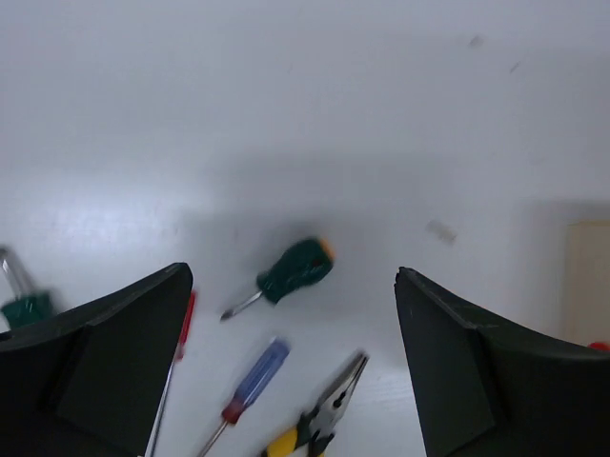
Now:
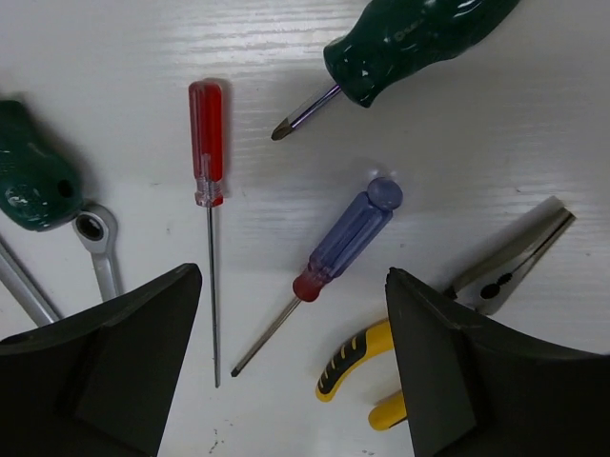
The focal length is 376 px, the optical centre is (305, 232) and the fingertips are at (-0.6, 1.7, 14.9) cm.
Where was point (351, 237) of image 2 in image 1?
[263, 373]
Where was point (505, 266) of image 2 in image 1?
[342, 387]
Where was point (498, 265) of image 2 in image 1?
[339, 386]
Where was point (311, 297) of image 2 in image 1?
[234, 420]
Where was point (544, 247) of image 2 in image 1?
[358, 374]
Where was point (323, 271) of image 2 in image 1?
[244, 400]
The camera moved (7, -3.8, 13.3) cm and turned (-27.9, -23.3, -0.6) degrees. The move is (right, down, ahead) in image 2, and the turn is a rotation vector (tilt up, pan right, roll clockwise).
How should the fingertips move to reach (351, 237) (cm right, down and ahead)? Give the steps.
In image 1: (263, 373)
Lens distortion: small
Without the rotation = (263, 373) rotated by (27.9, 23.3, 0.6) degrees = (420, 183)
Shift in x = 420 - 351 = 69 px
Pixels from centre = 420 - 305 = 115 px
Depth = (focal length × move right - pixels from centre × move ahead) / shift = (376 × 7 - 115 × 13.3) / 69 = (2632 - 1529.5) / 69 = 1102.5 / 69 = 16.0 cm
Right of the camera = (x - centre x) × depth / focal length = (351 - 305) × 16.0 / 376 = 2.0 cm
Down from the camera = (y - centre y) × depth / focal length = (237 - 232) × 16.0 / 376 = 0.2 cm
From the fingertips = (right, down, depth) - fingertips = (2.0, 0.2, 16.0) - (-0.6, 1.7, 14.9) = (2.6, -1.5, 1.1) cm
Between the fingers? no
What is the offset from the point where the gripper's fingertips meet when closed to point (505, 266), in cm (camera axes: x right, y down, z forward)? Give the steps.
In image 1: (342, 387)
Lens distortion: small
Without the rotation = (342, 387) rotated by (27.9, 23.3, 0.6) degrees = (505, 202)
Shift in y = 202 - 266 = -64 px
Pixels from centre = 202 - 232 = -30 px
Depth = (focal length × move down - pixels from centre × move ahead) / shift = (376 × (-3.8) - (-30) × 13.3) / (-64) = (-1428.8 - (-399)) / (-64) = -1029.8 / (-64) = 16.1 cm
Right of the camera = (x - centre x) × depth / focal length = (505 - 305) × 16.1 / 376 = 8.6 cm
Down from the camera = (y - centre y) × depth / focal length = (266 - 232) × 16.1 / 376 = 1.5 cm
From the fingertips = (right, down, depth) - fingertips = (8.6, 1.5, 16.1) - (-0.6, 1.7, 14.9) = (9.2, -0.2, 1.2) cm
Between the fingers? no
